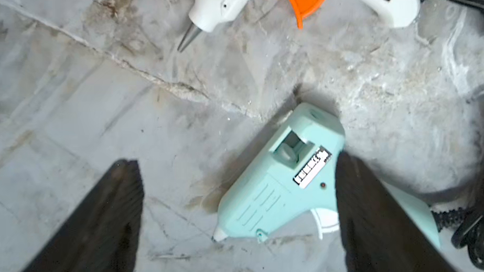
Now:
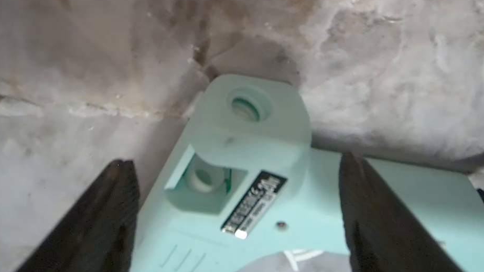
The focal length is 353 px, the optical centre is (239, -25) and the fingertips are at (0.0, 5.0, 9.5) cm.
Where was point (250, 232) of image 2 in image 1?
[307, 186]
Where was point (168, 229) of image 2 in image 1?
[266, 173]
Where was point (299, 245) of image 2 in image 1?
[329, 204]
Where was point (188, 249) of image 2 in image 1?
[272, 190]
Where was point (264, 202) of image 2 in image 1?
[318, 166]
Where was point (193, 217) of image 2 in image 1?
[281, 167]
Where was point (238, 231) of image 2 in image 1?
[301, 184]
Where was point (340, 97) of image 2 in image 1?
[360, 132]
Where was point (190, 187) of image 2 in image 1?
[280, 154]
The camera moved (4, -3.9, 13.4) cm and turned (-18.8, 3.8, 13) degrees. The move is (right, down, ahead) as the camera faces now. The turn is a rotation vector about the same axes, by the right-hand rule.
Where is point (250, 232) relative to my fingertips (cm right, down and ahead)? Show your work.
Same point in image 1: (307, 186)
Lens distortion: small
Without the rotation = (307, 186) rotated by (18.8, -3.8, -13) degrees = (304, 35)
Shift in y = 35 - 232 = -197 px
Pixels from centre = 35 - (-25) = 60 px
Depth = (focal length × move down - pixels from centre × move ahead) / shift = (353 × (-3.9) - 60 × 13.4) / (-197) = (-1376.7 - 804) / (-197) = -2180.7 / (-197) = 11.1 cm
Right of the camera ≈ 0.4 cm
Down from the camera ≈ 7.6 cm
From the fingertips = (right, down, depth) - fingertips = (0.4, 7.6, 11.1) - (0.0, 5.0, 9.5) = (0.4, 2.6, 1.6) cm
Between the fingers? no
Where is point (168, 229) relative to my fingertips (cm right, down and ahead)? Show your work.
Same point in image 1: (266, 173)
Lens distortion: small
Without the rotation = (266, 173) rotated by (18.8, -3.8, -13) degrees = (267, 34)
Shift in y = 34 - 229 = -195 px
Pixels from centre = 34 - (-25) = 59 px
Depth = (focal length × move down - pixels from centre × move ahead) / shift = (353 × (-3.9) - 59 × 13.4) / (-195) = (-1376.7 - 790.6) / (-195) = -2167.3 / (-195) = 11.1 cm
Right of the camera ≈ -2.2 cm
Down from the camera ≈ 7.5 cm
From the fingertips = (right, down, depth) - fingertips = (-2.2, 7.5, 11.1) - (0.0, 5.0, 9.5) = (-2.2, 2.5, 1.6) cm
Between the fingers? no
